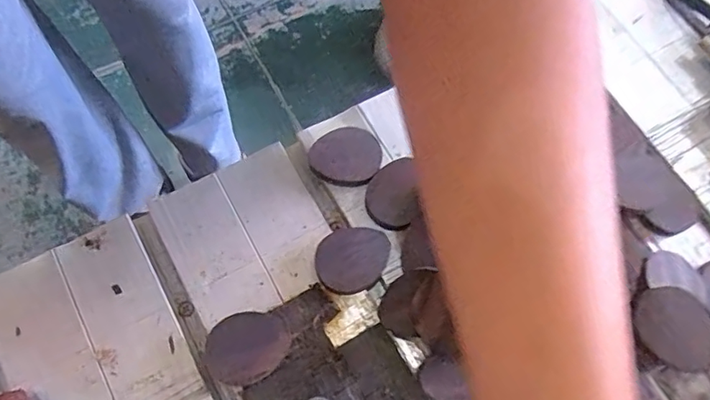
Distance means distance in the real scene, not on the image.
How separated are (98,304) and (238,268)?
0.08 m

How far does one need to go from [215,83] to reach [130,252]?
2.062 ft

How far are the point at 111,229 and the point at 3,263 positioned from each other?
91.2 centimetres

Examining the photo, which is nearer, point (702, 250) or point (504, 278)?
point (504, 278)

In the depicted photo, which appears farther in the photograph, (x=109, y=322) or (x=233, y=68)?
(x=233, y=68)

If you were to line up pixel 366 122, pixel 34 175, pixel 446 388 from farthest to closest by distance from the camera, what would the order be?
pixel 34 175 > pixel 366 122 > pixel 446 388

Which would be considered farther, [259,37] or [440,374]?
[259,37]

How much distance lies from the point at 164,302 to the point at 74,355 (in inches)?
2.06

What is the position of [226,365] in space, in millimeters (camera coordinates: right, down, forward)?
(-67, 86, 286)

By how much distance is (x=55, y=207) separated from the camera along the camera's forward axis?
1096 mm

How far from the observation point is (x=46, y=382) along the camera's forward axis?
287 mm

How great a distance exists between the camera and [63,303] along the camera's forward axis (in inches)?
11.96

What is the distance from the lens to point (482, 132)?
0.20m

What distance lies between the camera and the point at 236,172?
1.107ft

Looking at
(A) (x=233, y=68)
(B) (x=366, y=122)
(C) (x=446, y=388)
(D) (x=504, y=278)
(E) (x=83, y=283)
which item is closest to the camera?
(D) (x=504, y=278)

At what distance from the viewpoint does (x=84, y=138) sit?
796 mm

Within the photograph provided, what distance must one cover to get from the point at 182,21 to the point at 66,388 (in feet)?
1.75

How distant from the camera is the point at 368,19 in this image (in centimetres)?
126.5

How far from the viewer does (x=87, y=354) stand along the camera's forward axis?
29.4 cm

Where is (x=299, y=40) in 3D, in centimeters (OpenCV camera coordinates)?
(-12.9, -37.0, 127.5)

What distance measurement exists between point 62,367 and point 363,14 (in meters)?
1.13

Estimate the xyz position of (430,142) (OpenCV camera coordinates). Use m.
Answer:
(0.030, -0.023, 0.218)

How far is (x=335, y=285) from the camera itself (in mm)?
313
